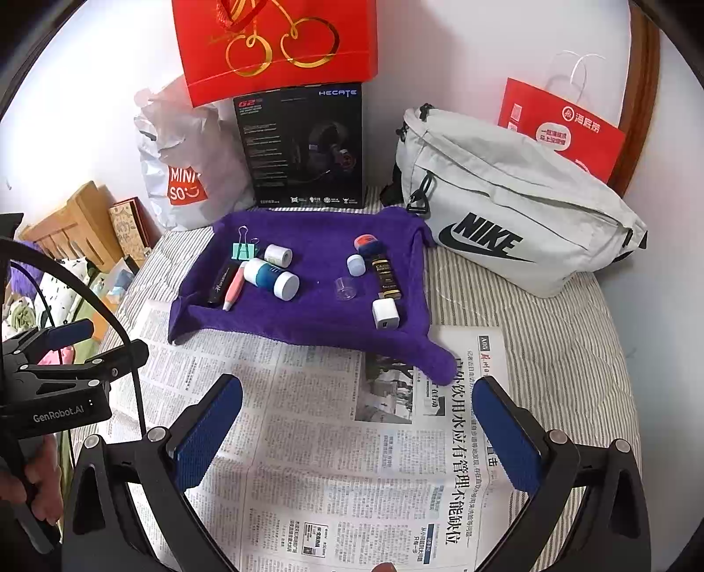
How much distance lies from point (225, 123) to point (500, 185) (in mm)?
486

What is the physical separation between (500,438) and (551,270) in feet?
1.063

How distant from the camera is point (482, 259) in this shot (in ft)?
1.209

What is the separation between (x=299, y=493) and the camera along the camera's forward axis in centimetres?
21.2

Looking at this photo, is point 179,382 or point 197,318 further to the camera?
point 197,318

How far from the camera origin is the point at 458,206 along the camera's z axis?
0.335 m

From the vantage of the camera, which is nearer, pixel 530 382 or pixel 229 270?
pixel 530 382

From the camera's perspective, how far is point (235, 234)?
0.429 metres

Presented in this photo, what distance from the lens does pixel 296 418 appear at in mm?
265

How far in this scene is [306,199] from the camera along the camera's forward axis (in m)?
0.477

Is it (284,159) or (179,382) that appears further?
(284,159)

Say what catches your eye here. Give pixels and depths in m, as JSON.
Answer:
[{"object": "grey pouch", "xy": [519, 198], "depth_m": 0.298}]

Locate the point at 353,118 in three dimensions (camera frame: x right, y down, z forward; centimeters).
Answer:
(-0.8, -27.4, 34.5)

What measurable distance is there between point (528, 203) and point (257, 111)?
16.77 inches

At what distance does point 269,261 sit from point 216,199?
18.6 centimetres

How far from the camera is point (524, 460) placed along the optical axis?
61 millimetres

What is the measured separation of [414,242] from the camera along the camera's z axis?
0.376 metres

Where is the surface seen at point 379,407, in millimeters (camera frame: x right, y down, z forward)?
(23, 115, 273)
